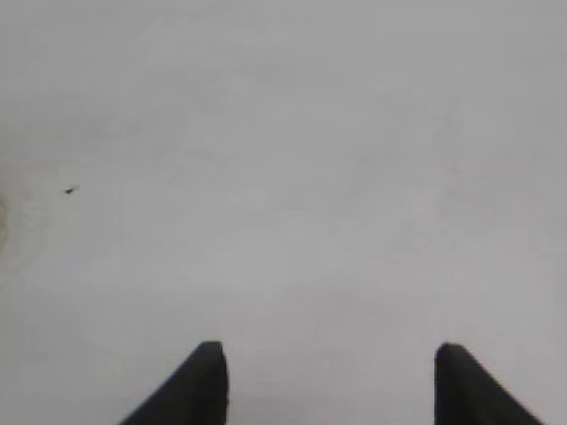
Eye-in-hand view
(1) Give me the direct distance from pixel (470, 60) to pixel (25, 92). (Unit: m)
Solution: 0.348 metres
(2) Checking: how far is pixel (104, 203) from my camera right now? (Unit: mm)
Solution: 450 millimetres
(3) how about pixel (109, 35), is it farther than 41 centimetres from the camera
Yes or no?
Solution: yes
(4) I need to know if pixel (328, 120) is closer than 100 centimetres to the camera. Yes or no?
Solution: yes
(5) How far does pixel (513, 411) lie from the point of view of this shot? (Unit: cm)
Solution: 9.4 centimetres
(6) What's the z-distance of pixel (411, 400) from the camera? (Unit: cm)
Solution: 34.5 centimetres
